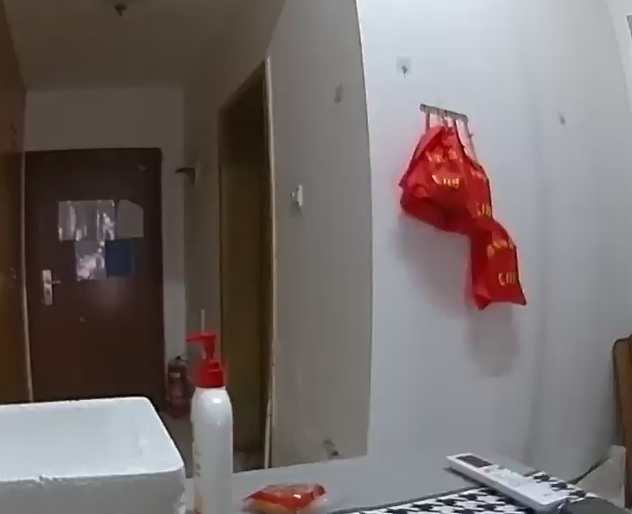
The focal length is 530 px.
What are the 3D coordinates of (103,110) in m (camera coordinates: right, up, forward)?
(-1.560, 1.219, 3.820)

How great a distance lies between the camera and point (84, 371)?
3.60m

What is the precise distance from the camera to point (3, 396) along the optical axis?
2258mm

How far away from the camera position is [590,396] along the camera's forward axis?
2.09 m

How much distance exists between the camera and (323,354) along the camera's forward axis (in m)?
1.90

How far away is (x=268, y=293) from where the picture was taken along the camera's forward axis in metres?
2.45

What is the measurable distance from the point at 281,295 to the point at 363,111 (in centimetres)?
93.2

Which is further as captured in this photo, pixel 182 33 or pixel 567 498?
pixel 182 33

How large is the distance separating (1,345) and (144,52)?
7.012 feet

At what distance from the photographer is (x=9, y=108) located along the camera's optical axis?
9.112 feet

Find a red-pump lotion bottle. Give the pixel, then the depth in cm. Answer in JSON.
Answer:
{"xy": [211, 441], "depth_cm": 46.2}

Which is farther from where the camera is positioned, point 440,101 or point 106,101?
point 106,101

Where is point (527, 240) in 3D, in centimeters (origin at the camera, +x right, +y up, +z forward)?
(80.1, 10.1, 191.2)

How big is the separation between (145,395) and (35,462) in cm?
373.9

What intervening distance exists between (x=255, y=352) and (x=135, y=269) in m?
1.38

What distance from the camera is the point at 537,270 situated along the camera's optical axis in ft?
6.34

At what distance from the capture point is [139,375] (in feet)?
12.41

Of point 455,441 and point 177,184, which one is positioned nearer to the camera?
point 455,441
